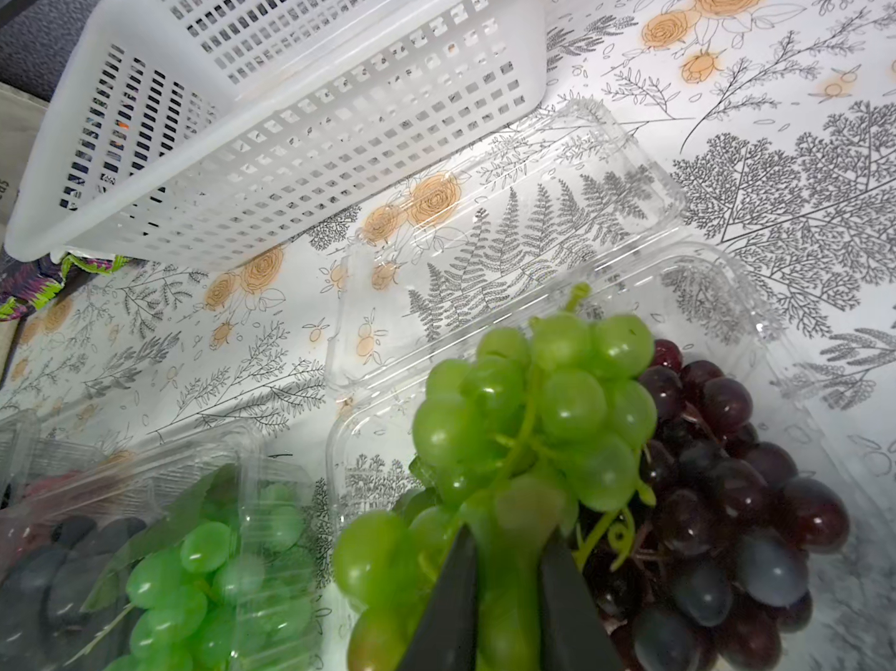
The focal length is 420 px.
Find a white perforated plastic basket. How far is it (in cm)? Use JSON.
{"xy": [261, 56], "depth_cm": 38.8}
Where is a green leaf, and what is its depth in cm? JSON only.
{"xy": [215, 487], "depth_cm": 18.3}
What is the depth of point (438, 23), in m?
0.186
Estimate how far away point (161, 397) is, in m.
0.304
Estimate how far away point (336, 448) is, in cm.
23.6
